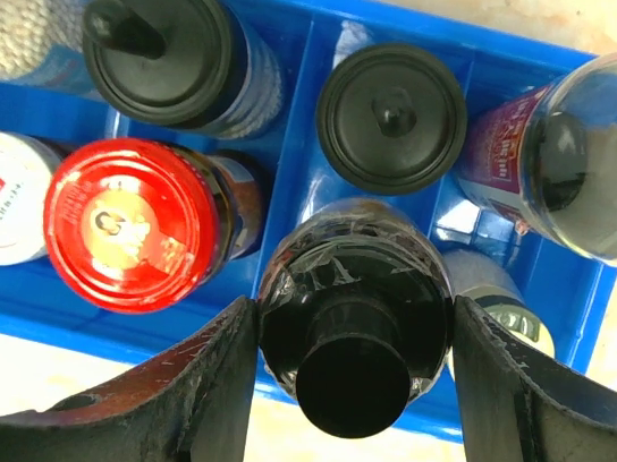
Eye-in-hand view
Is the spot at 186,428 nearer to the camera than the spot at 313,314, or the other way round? the spot at 186,428
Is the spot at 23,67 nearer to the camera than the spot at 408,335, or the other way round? the spot at 408,335
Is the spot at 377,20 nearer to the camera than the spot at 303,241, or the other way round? the spot at 303,241
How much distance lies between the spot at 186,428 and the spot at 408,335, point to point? about 69 mm
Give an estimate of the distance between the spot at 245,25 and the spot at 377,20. about 60 mm
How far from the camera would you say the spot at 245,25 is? about 228 mm
